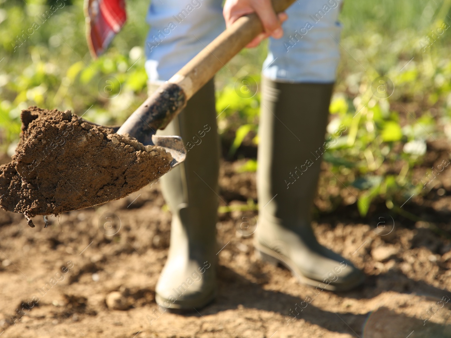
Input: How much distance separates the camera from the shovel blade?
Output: Approximately 85.0 centimeters.
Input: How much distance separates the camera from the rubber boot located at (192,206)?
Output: Approximately 100.2 centimeters.
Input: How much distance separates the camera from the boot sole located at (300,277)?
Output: Approximately 104.7 centimeters.
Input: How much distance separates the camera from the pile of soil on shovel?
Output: Approximately 78.6 centimeters.
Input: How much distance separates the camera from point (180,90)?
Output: Approximately 82.6 centimeters.
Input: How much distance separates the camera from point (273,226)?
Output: Approximately 107.8 centimeters.
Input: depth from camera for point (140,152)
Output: Approximately 78.6 centimeters.
